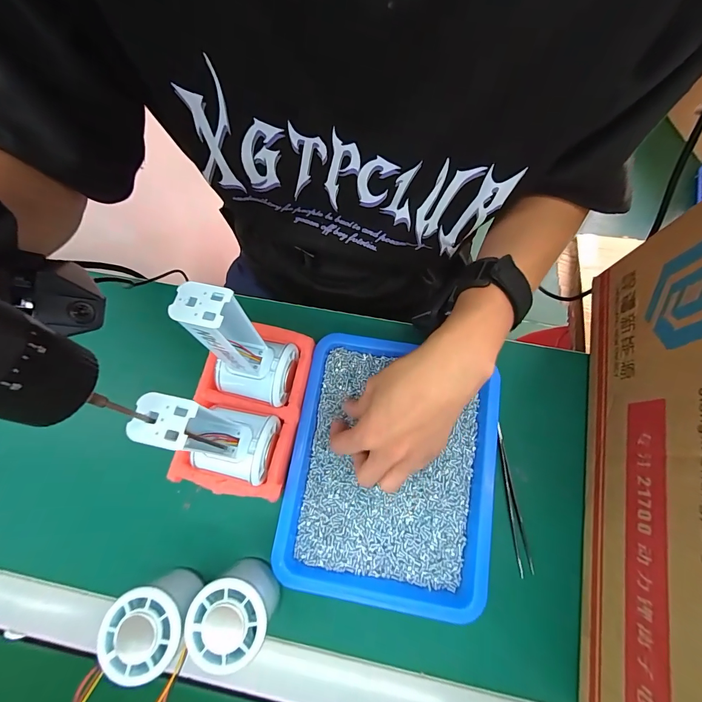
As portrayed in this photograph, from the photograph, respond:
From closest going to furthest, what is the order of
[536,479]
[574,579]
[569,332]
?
1. [574,579]
2. [536,479]
3. [569,332]

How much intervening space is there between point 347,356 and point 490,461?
0.158 metres

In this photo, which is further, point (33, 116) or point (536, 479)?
point (536, 479)

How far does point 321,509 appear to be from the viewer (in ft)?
1.011

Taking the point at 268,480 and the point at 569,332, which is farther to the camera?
the point at 569,332

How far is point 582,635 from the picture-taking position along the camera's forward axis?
281 millimetres

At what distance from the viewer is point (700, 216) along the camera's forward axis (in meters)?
0.245

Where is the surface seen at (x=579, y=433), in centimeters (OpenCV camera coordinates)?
(22.1, 7.9, 33.6)

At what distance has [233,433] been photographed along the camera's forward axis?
26.7 centimetres

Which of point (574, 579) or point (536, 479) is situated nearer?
point (574, 579)

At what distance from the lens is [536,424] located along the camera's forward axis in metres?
0.379

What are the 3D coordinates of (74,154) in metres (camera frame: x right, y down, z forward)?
(-0.182, -0.129, 0.228)

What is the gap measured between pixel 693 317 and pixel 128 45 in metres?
0.386

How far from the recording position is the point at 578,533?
1.010 feet

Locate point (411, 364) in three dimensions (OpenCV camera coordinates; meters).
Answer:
(0.044, 0.010, 0.252)

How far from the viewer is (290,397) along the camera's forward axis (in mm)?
303

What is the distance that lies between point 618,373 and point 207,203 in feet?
2.548

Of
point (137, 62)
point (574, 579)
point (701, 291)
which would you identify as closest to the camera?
point (137, 62)

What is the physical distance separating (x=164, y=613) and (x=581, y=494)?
1.165 feet

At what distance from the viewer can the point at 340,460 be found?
12.57 inches

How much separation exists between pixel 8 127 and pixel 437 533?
16.44 inches

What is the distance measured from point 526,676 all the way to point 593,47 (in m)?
0.451

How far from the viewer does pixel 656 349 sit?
0.259 m
